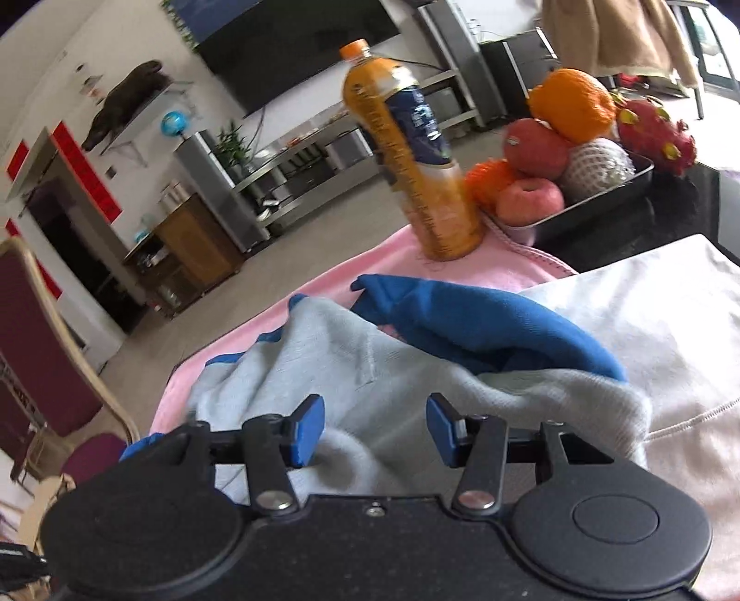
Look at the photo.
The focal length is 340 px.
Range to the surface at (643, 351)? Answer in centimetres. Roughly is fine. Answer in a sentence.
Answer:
From where the picture was taken, the surface at (643, 351) is about 16 cm away.
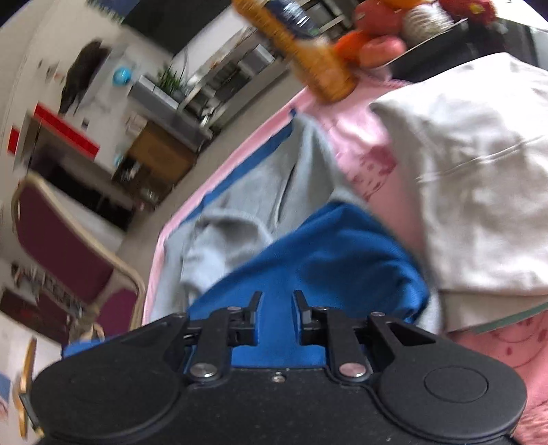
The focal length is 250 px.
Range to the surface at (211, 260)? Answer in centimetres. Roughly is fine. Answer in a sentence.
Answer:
From where the picture was taken, the surface at (211, 260) is about 34 cm away.
